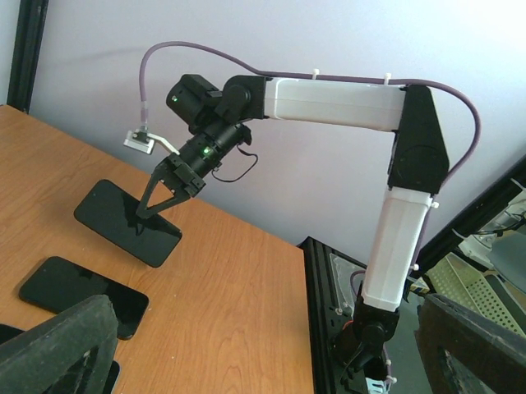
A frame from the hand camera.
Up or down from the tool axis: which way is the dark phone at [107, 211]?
down
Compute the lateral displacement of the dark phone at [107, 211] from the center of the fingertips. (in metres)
left by 0.226 metres
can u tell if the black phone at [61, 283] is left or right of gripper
left
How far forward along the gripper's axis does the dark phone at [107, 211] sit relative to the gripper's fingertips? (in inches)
13.3 inches
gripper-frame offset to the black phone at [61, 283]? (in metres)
left by 0.262 metres; down by 0.202 metres; forward by 0.253 metres
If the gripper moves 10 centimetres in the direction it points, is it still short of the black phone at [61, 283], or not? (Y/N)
Y
